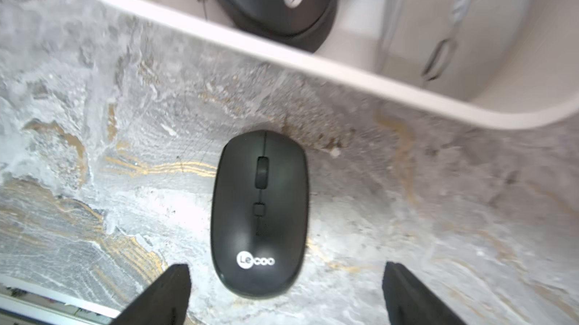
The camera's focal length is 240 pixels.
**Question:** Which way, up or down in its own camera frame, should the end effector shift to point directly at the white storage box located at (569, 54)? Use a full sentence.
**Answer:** To point right at the white storage box located at (569, 54), the image-frame shift for the gripper is up.

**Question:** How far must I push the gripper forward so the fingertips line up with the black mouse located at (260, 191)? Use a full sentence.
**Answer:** The axial distance from the jaws to the black mouse located at (260, 191) is 4.9 centimeters.

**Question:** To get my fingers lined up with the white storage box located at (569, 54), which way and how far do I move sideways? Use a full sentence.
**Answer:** Relative to the jaws, the side-to-side position of the white storage box located at (569, 54) is 12.2 centimeters right.

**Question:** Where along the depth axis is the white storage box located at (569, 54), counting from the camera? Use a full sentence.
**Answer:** Looking through the camera, the white storage box located at (569, 54) is about 10.7 centimeters away.

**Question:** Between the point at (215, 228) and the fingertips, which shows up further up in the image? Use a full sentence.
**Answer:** In the image, the point at (215, 228) appears further up.

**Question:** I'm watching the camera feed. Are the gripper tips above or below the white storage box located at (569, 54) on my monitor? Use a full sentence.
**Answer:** In the image, the gripper tips are below the white storage box located at (569, 54).

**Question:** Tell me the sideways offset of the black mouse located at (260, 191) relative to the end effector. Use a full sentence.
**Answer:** The lateral shift required before the jaws line up with the black mouse located at (260, 191) is 1.7 centimeters left.

